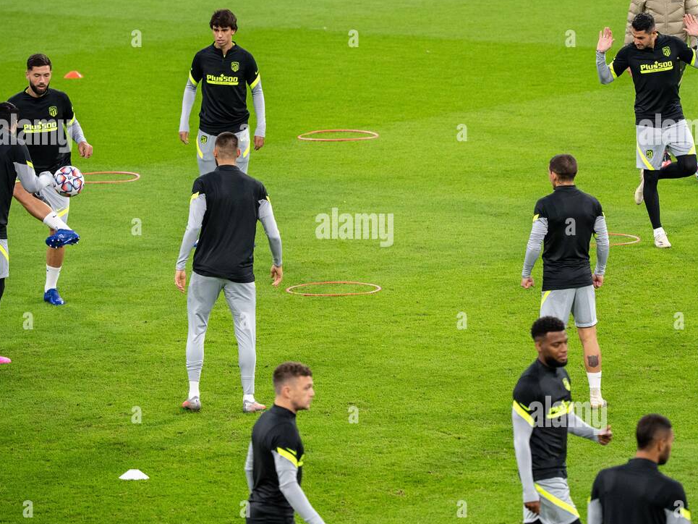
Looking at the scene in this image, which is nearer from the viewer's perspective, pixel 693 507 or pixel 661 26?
pixel 693 507

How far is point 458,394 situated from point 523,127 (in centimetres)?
1258

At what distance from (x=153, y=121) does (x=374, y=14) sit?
1131 centimetres

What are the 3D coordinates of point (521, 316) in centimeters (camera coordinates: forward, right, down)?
(1674, 209, 66)

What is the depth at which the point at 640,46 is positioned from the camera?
59.5ft

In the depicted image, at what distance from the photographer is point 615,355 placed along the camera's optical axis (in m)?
15.4

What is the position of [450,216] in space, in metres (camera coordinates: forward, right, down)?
(21.03, 1.54, -0.69)

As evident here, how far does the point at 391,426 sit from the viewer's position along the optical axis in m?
13.6

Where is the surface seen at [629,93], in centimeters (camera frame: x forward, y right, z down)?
(2905, 589, -353)

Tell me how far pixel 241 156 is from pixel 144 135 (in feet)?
25.7

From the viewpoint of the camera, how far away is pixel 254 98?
18957 millimetres

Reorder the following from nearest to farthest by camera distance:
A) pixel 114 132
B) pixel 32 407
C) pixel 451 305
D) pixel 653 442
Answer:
pixel 653 442, pixel 32 407, pixel 451 305, pixel 114 132

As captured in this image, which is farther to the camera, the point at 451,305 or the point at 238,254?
the point at 451,305

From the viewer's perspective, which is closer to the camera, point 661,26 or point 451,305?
point 451,305

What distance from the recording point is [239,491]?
40.1 feet

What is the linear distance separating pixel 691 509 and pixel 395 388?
391cm

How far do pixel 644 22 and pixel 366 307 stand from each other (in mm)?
5121

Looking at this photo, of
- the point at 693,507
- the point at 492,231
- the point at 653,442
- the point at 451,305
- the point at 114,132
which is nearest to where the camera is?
the point at 653,442

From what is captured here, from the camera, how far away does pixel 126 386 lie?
1481 cm

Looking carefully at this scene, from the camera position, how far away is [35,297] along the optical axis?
1781 cm

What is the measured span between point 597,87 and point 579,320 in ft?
54.5

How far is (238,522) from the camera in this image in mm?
11583

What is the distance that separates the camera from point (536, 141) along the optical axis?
25126mm
